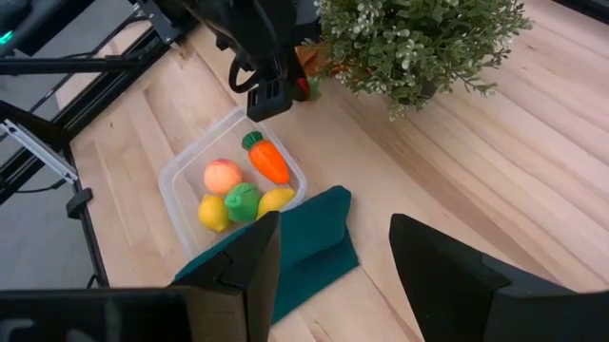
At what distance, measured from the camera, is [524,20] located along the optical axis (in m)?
0.264

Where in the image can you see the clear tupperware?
(171, 180)

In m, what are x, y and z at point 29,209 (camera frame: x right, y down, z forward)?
(-0.552, 0.072, 0.619)

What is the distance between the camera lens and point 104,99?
24.92 inches

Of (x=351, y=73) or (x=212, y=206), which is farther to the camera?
(x=212, y=206)

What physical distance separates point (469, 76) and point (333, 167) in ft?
0.634

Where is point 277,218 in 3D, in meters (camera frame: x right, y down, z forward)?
(-0.008, 0.014, 0.101)

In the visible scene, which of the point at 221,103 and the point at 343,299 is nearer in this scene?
the point at 343,299

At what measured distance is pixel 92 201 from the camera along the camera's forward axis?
0.558 metres

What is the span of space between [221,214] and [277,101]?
0.166m

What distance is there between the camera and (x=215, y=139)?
435mm

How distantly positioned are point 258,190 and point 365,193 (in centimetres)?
13.6

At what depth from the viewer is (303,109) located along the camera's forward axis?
1.513 feet

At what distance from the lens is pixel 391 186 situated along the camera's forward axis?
375 mm

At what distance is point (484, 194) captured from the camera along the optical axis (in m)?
0.335

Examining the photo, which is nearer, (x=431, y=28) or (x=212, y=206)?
(x=431, y=28)

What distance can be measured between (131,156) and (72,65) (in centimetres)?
19.7

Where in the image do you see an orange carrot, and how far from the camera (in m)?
[269, 162], 0.405 m

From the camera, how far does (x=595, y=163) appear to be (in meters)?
0.309
